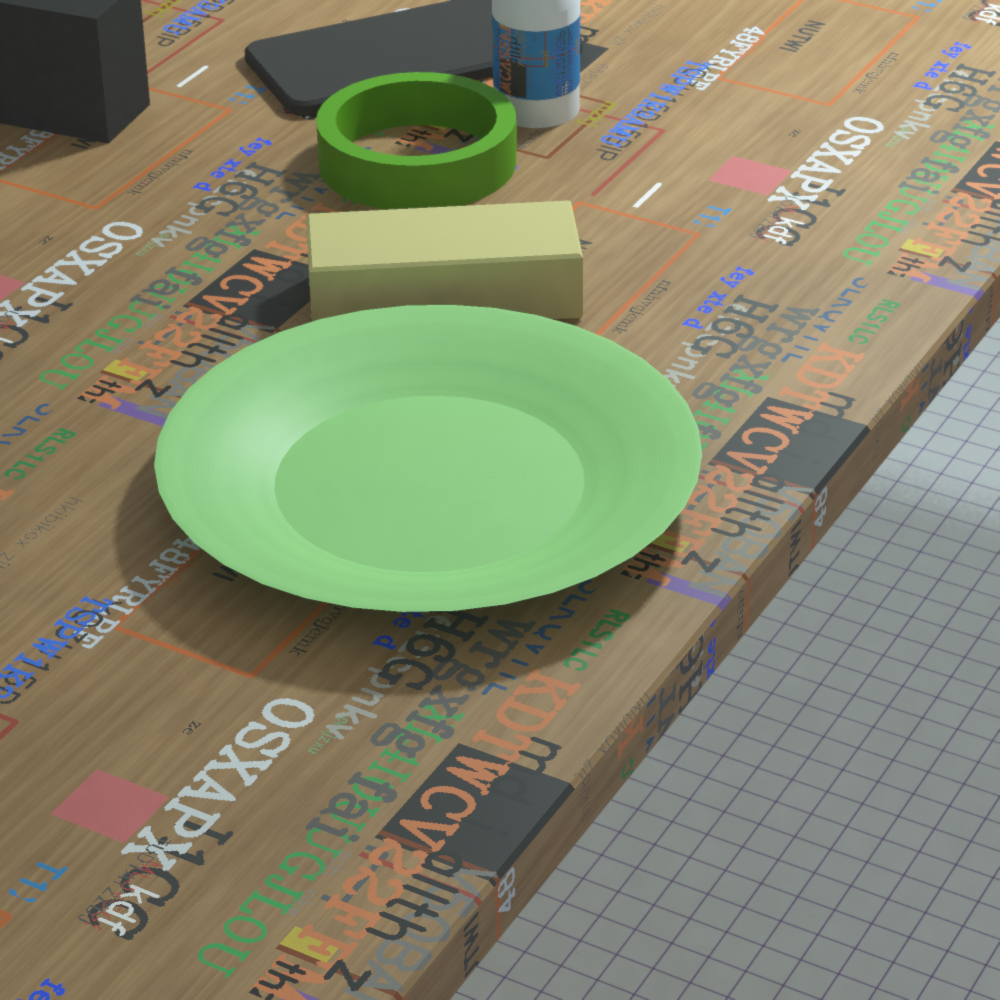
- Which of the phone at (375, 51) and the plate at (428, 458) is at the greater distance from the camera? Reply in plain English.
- The phone, it's more distant.
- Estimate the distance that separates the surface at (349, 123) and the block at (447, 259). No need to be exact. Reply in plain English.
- Approximately 0.2 m.
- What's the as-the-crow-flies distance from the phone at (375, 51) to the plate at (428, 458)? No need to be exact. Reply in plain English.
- Roughly 0.4 m in a straight line.
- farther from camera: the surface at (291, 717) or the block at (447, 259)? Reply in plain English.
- My answer is the block at (447, 259).
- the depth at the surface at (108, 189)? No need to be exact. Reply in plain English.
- Somewhere near 1.4 m.
